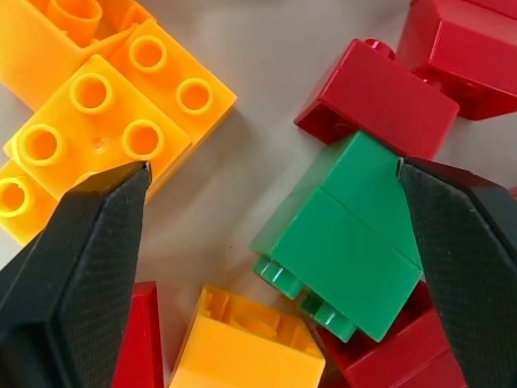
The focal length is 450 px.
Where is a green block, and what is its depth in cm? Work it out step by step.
Position in the image: (315, 246)
Opposite edges: (302, 307), (367, 226)
Apparent span = √((367 − 302)² + (307 − 226)²) = 104 px
True span ≈ 2.5 cm
Depth = focal length × true span / apparent span = 450 × 2.5 / 104 = 10.8 cm
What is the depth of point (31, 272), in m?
0.062
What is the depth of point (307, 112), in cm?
12.0
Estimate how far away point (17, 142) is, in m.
0.097
